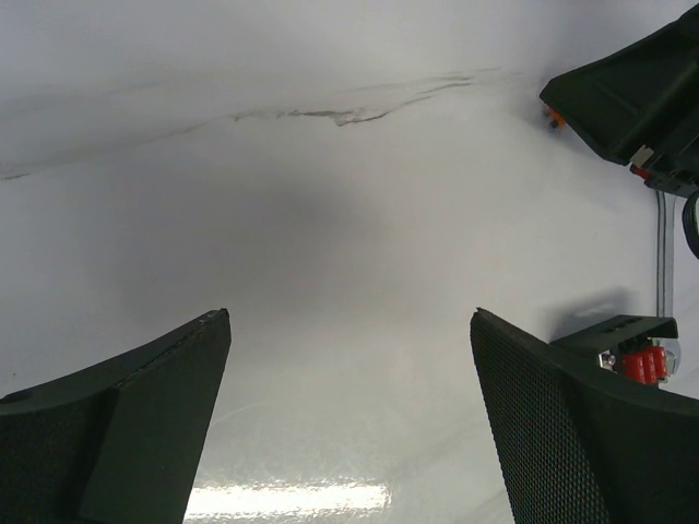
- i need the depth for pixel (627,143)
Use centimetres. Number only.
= 21
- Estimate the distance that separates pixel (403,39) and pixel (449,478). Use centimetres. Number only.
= 24
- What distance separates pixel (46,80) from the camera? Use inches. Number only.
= 6
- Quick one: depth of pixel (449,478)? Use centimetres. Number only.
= 23
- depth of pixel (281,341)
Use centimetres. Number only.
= 19
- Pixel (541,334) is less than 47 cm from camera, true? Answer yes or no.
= yes
